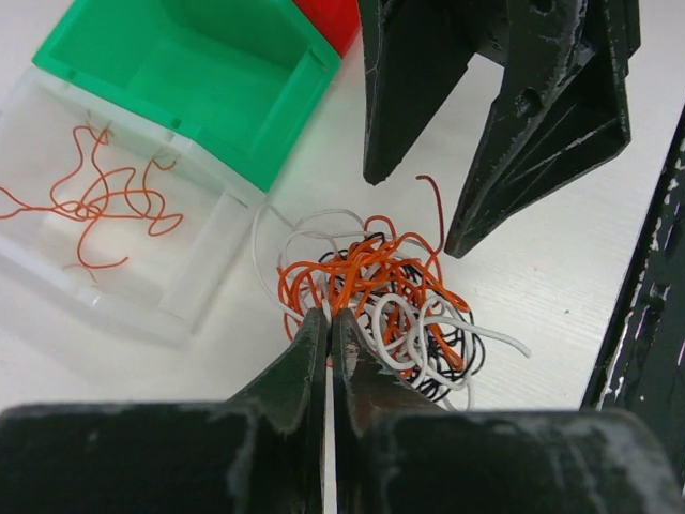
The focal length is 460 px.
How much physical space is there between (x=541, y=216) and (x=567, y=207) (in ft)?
0.069

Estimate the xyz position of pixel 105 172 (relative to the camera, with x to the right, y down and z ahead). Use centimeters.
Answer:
(-19.3, -6.8, 37.3)

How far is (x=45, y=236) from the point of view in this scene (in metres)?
0.367

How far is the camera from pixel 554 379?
0.316 metres

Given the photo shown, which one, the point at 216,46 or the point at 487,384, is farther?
the point at 216,46

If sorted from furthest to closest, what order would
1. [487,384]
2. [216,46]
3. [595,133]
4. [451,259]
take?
[216,46] → [451,259] → [487,384] → [595,133]

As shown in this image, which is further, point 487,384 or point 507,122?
point 487,384

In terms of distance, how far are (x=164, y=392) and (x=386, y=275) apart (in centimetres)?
23.4

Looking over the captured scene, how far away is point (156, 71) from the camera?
0.396 meters

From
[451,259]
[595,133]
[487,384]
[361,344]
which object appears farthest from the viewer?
[451,259]

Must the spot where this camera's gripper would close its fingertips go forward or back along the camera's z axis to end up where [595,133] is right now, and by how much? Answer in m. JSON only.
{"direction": "forward", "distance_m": 0.023}

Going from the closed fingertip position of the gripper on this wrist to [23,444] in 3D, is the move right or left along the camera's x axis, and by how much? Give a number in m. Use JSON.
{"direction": "left", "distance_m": 0.018}

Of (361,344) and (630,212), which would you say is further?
(630,212)

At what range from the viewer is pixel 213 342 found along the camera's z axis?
0.340 m

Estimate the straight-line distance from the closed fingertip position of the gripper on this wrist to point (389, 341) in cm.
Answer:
3.7

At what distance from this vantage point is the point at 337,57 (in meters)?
0.351

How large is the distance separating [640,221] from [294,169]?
0.259 meters

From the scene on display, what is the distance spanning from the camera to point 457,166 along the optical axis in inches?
13.98

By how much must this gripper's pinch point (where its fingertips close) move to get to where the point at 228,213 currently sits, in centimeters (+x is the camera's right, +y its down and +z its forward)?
(-7.6, -4.9, 17.2)

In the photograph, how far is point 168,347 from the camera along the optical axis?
34.2cm

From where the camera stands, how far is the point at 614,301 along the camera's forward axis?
0.324 meters

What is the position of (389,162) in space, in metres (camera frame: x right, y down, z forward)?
(0.023, -0.046, 0.227)

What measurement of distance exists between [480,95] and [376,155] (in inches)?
7.54

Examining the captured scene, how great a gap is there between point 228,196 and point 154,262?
0.089m

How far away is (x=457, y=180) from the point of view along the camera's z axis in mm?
353

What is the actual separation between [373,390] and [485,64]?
358 mm

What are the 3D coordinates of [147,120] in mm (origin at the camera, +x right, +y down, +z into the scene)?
(-128, -89, 300)
